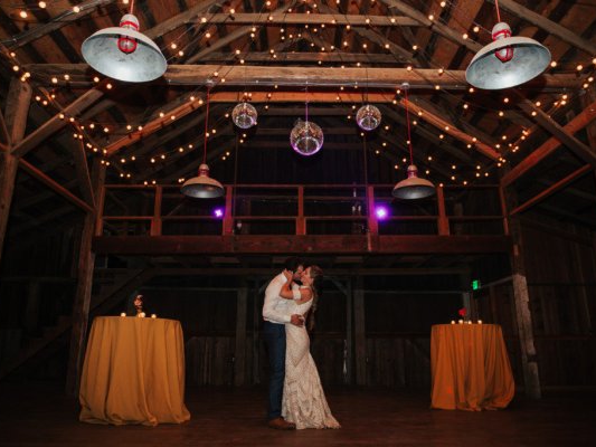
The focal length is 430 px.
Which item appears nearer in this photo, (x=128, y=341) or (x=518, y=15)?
(x=128, y=341)

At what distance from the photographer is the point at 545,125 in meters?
5.73

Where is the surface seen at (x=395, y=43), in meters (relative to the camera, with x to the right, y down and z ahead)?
(1.72, -3.19, 7.51)

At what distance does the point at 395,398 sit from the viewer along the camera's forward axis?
21.4 feet

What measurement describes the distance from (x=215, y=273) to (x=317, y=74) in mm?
5280

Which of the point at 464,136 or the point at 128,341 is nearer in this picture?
the point at 128,341

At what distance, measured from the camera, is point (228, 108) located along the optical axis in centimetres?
945

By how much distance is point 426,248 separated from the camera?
7064 mm

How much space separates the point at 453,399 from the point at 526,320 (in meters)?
2.67

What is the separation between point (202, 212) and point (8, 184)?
18.1ft

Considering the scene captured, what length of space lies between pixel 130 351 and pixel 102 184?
4654 millimetres

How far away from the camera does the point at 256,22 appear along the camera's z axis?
6.93 metres

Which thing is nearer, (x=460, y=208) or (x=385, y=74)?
(x=385, y=74)

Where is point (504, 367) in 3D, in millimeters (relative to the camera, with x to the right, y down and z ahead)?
(2585, 1796, 5308)

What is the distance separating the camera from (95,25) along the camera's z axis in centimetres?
557

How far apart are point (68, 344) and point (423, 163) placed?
361 inches

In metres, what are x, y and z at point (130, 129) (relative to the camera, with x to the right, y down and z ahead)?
(-2.98, -1.68, 7.57)

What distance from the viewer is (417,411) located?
197 inches

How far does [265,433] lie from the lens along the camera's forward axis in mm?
3625

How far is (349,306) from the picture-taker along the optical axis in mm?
10180

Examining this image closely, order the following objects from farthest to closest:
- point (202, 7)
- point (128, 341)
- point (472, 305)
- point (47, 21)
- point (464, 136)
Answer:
point (472, 305)
point (464, 136)
point (202, 7)
point (47, 21)
point (128, 341)

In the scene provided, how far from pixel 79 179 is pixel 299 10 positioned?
465 cm

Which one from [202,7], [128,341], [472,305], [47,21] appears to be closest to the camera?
[128,341]
